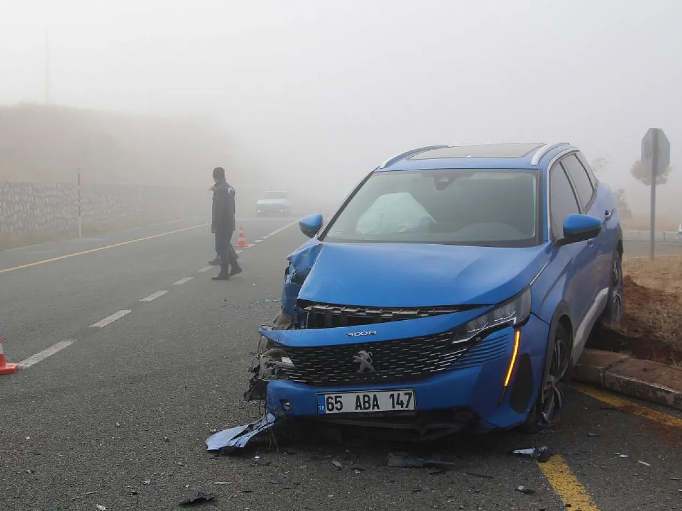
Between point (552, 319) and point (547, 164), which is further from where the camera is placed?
point (547, 164)

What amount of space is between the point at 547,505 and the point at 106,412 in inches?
122

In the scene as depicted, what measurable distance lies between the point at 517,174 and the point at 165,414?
3044 mm

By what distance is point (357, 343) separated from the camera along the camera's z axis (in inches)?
178

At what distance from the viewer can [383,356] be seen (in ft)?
14.8

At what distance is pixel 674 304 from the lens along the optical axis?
9.27 metres

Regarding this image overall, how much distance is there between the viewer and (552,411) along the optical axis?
5.22 meters

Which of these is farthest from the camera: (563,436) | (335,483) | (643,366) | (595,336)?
(595,336)

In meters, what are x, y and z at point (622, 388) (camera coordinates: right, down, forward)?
(2.02, 0.96, 6.11)

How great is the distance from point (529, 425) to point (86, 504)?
2.50 m

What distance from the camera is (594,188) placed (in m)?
7.72

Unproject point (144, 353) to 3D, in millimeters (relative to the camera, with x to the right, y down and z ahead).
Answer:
(-1804, 906, 7693)

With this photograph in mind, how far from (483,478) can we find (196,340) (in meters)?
4.58

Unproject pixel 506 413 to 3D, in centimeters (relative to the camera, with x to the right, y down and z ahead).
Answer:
(89, 85, 458)

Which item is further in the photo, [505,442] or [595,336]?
[595,336]

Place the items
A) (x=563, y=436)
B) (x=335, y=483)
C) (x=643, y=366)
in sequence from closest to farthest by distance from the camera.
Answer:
(x=335, y=483), (x=563, y=436), (x=643, y=366)

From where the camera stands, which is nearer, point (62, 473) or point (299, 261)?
point (62, 473)

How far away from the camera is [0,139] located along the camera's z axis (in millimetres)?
54049

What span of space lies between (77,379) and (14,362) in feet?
3.42

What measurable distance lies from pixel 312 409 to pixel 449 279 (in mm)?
1059

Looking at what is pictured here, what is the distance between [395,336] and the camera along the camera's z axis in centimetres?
446

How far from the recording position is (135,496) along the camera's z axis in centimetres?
412

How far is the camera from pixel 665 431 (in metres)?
5.18
